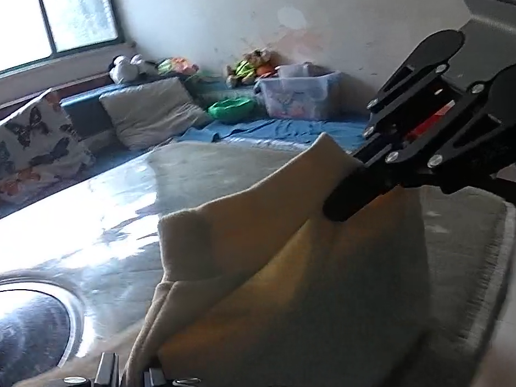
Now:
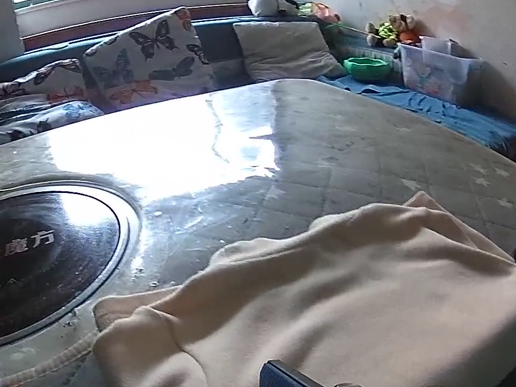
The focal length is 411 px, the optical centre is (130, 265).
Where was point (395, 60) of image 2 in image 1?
[256, 95]
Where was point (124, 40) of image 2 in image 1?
[1, 133]
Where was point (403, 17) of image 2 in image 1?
[257, 53]
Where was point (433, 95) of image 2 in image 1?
[299, 117]
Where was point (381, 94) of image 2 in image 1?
[249, 130]
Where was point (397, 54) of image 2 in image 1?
[257, 89]
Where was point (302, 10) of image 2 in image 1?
[161, 68]
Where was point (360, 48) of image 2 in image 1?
[222, 92]
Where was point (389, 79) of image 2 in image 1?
[254, 114]
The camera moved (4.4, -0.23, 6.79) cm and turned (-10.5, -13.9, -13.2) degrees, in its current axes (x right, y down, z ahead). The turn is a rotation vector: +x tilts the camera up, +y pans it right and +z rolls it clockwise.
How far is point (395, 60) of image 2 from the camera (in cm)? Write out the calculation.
Same point in image 1: (256, 95)
Lens distortion: too large to triangulate
Depth by eye ≈ 163.2 cm
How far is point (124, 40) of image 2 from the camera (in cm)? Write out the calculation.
Same point in image 1: (1, 133)
Lens distortion: too large to triangulate
Depth by eye ≈ 179.4 cm
